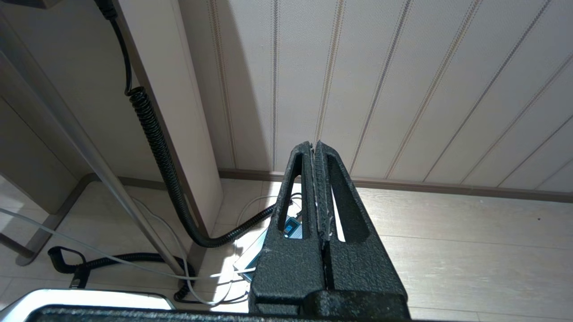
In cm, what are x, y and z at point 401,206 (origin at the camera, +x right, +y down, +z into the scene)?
(34.5, 13.6, 87.0)

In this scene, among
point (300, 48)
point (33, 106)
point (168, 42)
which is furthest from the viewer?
point (33, 106)

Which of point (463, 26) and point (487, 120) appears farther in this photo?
point (487, 120)

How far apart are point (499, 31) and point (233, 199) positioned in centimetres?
75.4

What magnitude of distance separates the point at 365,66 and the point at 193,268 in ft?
2.098

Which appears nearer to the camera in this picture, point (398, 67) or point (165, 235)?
point (398, 67)

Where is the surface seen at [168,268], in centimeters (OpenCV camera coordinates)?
(-31.3, 27.9, 75.3)

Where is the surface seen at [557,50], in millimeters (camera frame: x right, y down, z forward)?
(471, -194, 500)

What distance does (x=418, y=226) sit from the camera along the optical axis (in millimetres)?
847

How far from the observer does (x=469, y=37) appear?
1.636ft

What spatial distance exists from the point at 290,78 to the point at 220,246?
1.600 ft

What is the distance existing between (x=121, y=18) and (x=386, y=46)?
42.5 cm

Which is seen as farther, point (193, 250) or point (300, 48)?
point (193, 250)

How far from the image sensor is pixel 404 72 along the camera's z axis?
566mm

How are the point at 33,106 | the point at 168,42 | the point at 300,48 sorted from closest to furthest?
1. the point at 168,42
2. the point at 300,48
3. the point at 33,106

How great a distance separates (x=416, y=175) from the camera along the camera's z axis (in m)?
0.818

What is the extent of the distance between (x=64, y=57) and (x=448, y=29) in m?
0.728

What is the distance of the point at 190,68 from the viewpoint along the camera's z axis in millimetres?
554

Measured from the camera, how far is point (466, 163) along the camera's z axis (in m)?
0.752

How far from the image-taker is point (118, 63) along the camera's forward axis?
57.5cm

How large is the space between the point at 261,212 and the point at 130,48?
58.8 cm

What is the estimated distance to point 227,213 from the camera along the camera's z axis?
2.860 ft

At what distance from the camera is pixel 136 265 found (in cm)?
74.4
